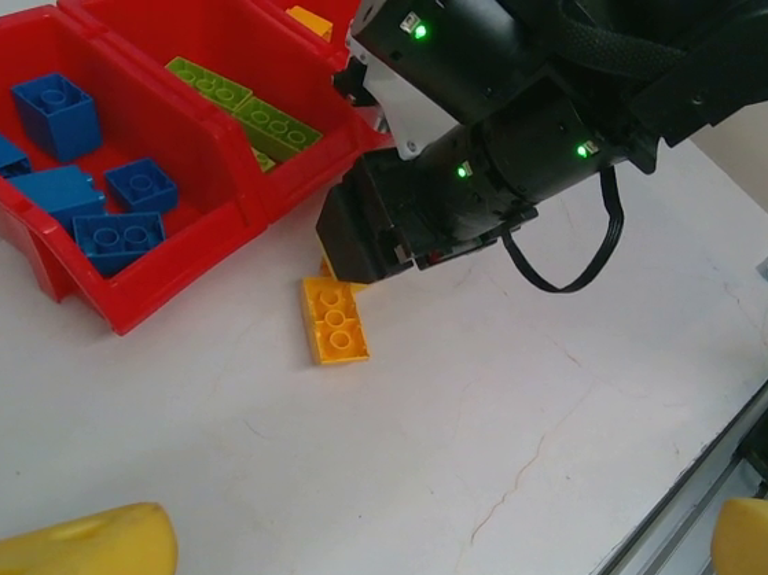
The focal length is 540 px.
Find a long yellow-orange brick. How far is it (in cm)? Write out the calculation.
Pixel: (334, 319)
Opposite edges: (307, 326), (357, 314)
Apparent span = √((357 - 307)² + (326 - 314)²) = 51 px
Actual span ≈ 3.3 cm
Distance from the camera = focal length × actual span / apparent span = 540 × 3.3 / 51 = 34.9 cm
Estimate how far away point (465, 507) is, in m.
0.333
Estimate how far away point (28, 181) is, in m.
0.311
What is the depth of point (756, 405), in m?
0.479
